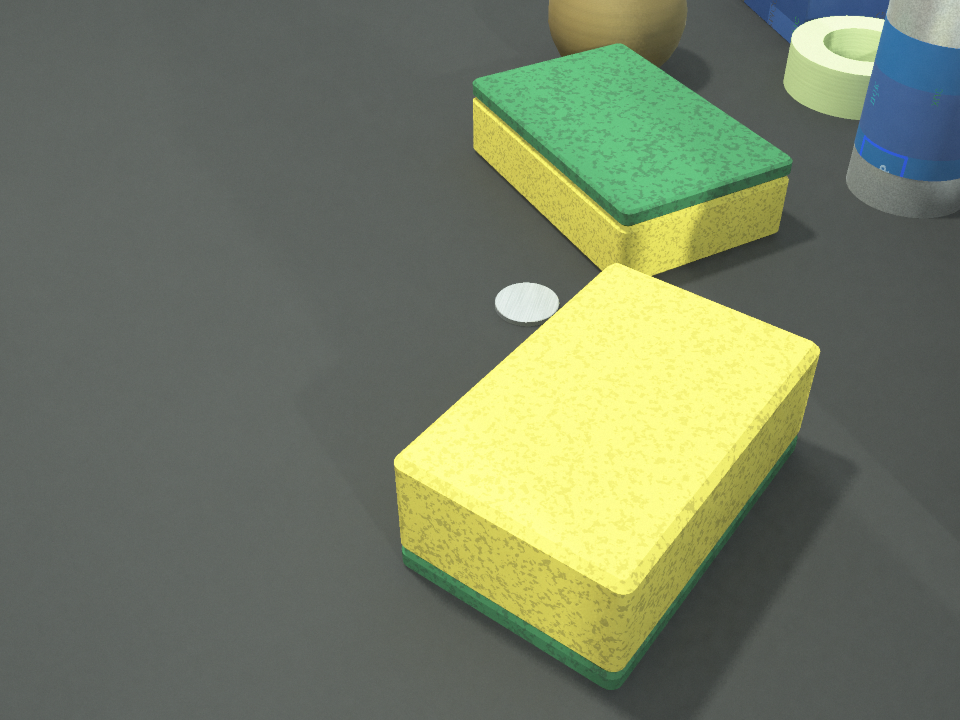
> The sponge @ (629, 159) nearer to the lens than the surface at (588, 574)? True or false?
False.
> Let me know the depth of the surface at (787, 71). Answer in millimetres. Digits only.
445
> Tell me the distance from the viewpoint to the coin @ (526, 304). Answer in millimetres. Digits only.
335
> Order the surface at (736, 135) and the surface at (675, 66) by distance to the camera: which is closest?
surface at (736, 135)
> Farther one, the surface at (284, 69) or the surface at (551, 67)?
surface at (284, 69)
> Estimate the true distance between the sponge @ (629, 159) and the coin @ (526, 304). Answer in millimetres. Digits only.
60
